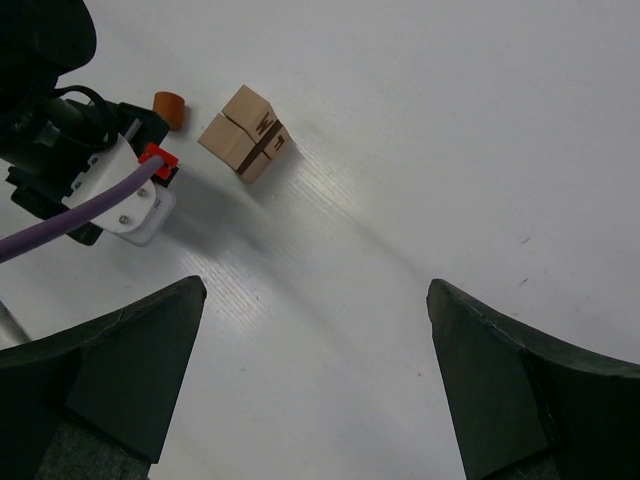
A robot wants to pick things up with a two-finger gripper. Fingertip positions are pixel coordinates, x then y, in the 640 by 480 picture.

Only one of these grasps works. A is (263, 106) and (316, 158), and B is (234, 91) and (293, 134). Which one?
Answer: B

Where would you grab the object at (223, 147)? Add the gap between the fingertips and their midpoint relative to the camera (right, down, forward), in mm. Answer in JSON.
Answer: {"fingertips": [[200, 128], [293, 144]], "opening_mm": 89, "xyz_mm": [-73, -90, 349]}

